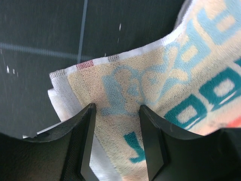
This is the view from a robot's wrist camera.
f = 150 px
(1) is it lined up with the printed towel seen at (169, 75) within 0.031 metres or not
Return a boolean.
Solution: false
(2) how far in front of the tool tip is the printed towel seen at (169, 75), along the approach
Give it in m.
Solution: 0.02 metres
